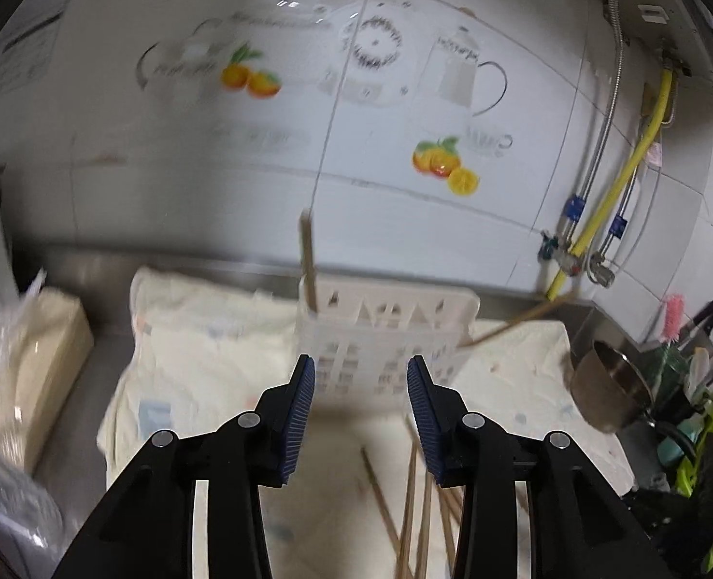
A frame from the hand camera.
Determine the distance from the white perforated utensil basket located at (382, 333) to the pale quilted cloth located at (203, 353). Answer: ~220 millimetres
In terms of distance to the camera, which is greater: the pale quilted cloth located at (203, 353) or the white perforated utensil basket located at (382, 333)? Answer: the pale quilted cloth
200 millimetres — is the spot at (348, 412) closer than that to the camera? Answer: no
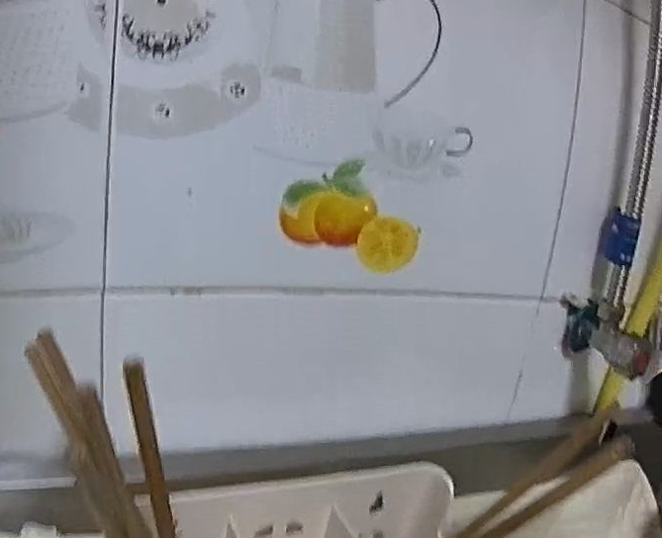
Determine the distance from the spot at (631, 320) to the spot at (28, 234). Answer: ~504 millimetres
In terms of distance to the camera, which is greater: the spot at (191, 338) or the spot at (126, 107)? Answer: the spot at (191, 338)
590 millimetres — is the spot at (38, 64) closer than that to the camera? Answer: yes
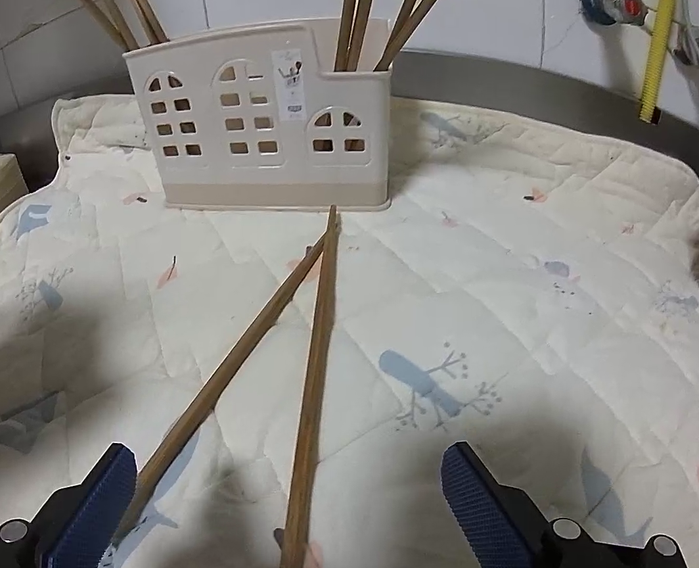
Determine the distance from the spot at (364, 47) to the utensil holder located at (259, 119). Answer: ~102 millimetres
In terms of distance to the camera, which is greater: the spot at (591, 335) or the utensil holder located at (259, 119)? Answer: the utensil holder located at (259, 119)
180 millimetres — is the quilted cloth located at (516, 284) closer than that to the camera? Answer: no
